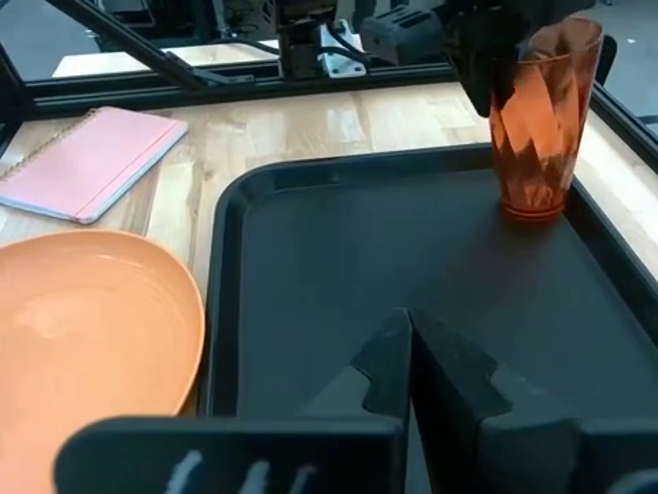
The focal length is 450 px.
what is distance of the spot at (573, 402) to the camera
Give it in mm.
292 millimetres, roughly.
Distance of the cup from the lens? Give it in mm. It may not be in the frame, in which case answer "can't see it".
Maybe 342 millimetres.
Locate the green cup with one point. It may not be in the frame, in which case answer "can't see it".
can't see it
